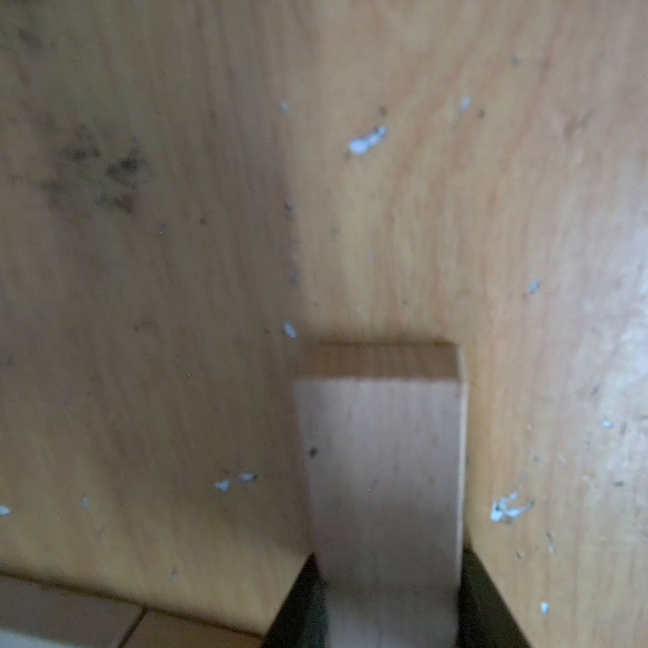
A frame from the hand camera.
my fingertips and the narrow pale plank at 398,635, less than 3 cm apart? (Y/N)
Y

